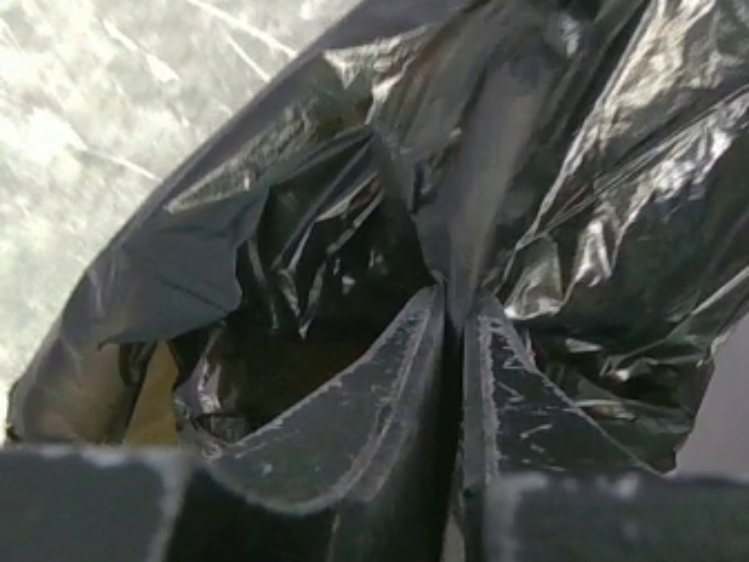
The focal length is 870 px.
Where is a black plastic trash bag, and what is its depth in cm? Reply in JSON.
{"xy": [581, 116], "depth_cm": 20.3}
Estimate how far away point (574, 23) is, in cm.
20.2
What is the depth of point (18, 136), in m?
0.443
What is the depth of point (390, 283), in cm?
18.1
